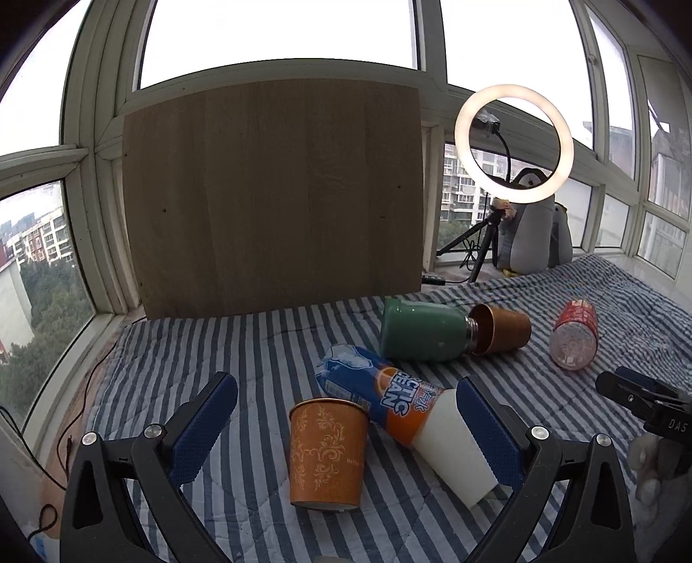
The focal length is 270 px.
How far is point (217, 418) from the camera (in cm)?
8.8
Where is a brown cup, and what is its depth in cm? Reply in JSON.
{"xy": [328, 428], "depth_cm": 18.8}
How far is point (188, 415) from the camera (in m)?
0.074
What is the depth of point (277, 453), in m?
0.223
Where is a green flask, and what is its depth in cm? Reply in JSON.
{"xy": [419, 331], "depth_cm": 31.0}
